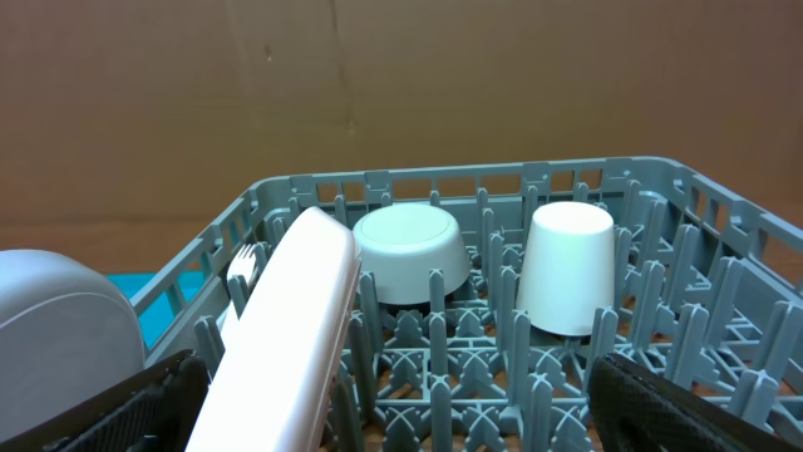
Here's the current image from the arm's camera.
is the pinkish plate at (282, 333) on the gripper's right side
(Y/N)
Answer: N.
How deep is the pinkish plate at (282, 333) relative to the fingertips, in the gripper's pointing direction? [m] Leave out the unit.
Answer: 0.005
